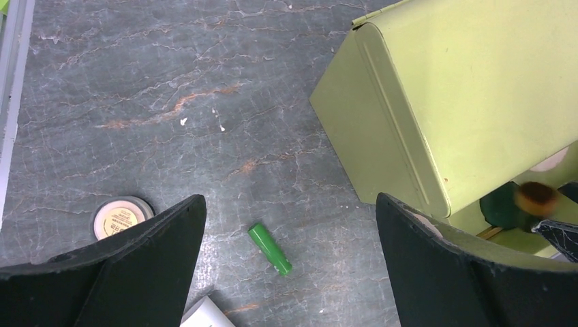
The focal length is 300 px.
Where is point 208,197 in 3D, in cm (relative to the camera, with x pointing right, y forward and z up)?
(-10.3, 35.6, -4.0)

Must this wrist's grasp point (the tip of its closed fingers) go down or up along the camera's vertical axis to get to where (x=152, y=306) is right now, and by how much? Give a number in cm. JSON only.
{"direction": "down", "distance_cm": 2.6}

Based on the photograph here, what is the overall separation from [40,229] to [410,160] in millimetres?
397

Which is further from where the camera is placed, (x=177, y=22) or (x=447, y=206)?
(x=177, y=22)

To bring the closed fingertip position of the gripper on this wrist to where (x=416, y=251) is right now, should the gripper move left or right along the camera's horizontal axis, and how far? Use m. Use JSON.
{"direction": "right", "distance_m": 0.045}

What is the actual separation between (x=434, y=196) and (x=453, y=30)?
0.113 m

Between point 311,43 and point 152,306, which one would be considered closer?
point 152,306

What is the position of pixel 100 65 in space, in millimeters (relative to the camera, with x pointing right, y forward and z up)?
(-233, 352, 120)

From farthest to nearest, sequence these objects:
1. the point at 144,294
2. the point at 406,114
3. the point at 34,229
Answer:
the point at 34,229
the point at 406,114
the point at 144,294

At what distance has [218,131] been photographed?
36.4 cm

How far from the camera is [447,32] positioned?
192mm

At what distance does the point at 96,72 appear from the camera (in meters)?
0.351

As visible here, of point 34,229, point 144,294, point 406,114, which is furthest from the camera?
point 34,229

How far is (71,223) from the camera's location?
33.5cm

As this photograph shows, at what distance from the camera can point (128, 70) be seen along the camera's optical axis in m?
0.356

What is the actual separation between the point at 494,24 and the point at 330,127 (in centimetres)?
18.6

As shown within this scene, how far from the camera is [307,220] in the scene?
1.212 ft

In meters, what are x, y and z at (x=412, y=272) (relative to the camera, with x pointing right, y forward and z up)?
(0.042, 0.104, -0.038)

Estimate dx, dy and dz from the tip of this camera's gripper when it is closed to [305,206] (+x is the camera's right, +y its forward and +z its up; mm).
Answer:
(17, 221, -35)

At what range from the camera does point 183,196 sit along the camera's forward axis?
35.3 centimetres

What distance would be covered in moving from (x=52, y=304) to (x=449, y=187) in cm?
21.0

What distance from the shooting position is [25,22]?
13.65 inches

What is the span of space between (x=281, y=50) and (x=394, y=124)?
8.81 inches

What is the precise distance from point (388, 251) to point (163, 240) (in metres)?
0.093

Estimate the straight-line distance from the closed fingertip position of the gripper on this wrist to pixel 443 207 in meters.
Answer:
0.122

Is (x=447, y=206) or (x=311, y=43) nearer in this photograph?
(x=447, y=206)

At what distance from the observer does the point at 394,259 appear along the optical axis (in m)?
0.122
